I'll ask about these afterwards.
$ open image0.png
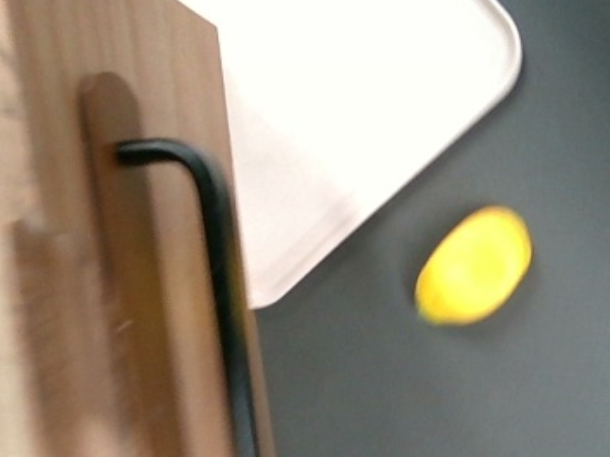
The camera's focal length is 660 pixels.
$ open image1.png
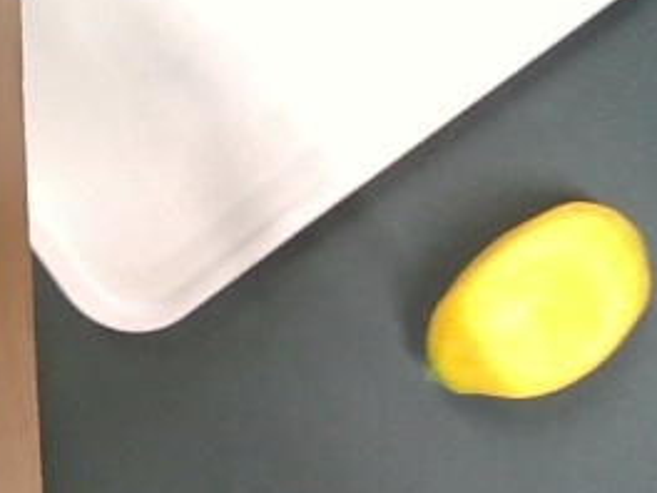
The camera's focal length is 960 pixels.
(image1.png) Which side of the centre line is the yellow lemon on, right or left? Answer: Right.
